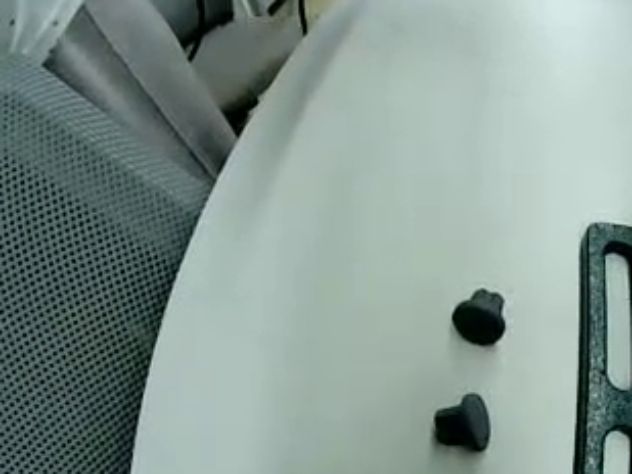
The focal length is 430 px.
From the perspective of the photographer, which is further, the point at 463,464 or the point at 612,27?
the point at 612,27

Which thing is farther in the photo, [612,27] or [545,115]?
[612,27]

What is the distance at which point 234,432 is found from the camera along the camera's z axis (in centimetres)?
15.5

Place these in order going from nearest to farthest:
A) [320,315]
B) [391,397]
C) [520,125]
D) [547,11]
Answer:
1. [391,397]
2. [320,315]
3. [520,125]
4. [547,11]

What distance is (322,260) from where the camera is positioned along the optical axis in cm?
18.3

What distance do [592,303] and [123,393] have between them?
8.73 inches

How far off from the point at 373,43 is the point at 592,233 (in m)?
0.20

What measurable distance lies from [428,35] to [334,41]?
64mm

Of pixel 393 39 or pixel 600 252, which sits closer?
pixel 600 252

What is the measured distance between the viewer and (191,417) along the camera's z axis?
165 mm

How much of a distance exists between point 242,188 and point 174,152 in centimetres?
11.9

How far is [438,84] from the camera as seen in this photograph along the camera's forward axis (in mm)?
228

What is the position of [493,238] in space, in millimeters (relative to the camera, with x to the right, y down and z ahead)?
(69, -1, 162)

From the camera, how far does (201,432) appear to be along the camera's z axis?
0.16 metres

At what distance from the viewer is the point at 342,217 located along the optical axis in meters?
0.19

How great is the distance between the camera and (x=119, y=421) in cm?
19.9

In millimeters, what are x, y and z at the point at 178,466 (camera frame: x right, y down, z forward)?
(-63, 86, 156)

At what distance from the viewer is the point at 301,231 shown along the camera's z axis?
0.641 ft

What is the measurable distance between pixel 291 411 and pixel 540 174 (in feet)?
0.47

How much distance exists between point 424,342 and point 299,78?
0.20 meters

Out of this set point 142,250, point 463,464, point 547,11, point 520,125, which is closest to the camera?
point 463,464

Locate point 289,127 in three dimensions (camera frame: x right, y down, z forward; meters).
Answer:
(-0.018, -0.062, 0.243)

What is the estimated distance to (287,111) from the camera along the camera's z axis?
9.97 inches
